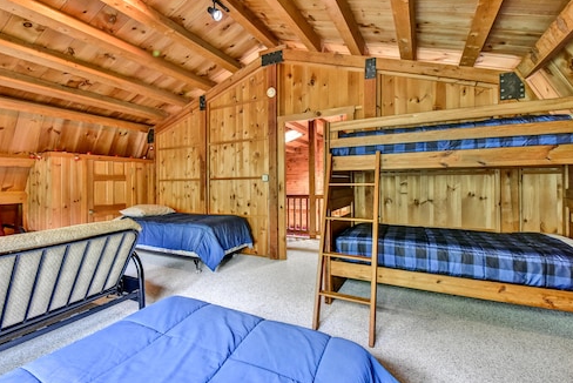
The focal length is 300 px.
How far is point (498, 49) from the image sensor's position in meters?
3.28

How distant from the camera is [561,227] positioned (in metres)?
3.35

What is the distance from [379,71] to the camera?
4.01 meters

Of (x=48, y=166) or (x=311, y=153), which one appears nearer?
(x=48, y=166)

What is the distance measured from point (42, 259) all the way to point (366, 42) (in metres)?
4.03

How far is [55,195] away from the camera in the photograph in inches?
177

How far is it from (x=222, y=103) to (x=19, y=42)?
108 inches

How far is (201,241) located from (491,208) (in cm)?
337

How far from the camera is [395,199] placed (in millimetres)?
3952

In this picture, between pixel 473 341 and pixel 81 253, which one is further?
pixel 473 341

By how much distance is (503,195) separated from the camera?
140 inches

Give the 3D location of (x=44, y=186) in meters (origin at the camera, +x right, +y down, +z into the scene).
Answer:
(-3.89, -0.08, 4.52)

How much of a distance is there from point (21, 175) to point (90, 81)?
2016 mm

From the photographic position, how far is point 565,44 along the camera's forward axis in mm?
2584

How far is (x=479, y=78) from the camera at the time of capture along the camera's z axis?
11.8 ft

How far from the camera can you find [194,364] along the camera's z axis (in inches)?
41.0

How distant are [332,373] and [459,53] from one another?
3.82 m

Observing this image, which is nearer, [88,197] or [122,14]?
[122,14]

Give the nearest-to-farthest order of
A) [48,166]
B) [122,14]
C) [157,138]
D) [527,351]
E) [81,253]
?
[81,253] < [527,351] < [122,14] < [48,166] < [157,138]

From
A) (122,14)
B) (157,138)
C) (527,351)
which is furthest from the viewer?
(157,138)

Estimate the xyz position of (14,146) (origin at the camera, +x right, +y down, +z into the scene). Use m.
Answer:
(-4.12, -0.68, 4.23)

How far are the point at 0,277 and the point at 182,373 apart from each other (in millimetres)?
1299

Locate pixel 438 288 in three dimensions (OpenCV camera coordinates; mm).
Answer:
(1147, 744, 2445)
